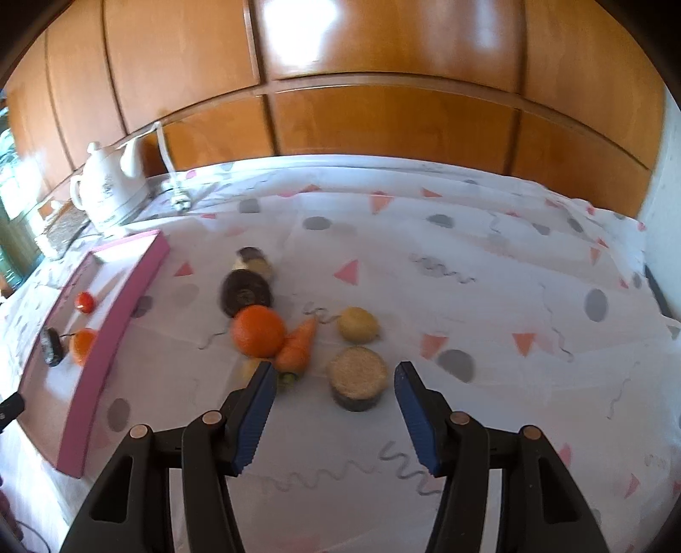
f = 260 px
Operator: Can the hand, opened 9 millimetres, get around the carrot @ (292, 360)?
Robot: No
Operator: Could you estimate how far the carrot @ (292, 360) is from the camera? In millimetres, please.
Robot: Around 164 millimetres
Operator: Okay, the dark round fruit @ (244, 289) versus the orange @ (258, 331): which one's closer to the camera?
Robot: The orange
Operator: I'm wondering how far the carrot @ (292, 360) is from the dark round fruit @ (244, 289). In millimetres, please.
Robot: Around 72 millimetres
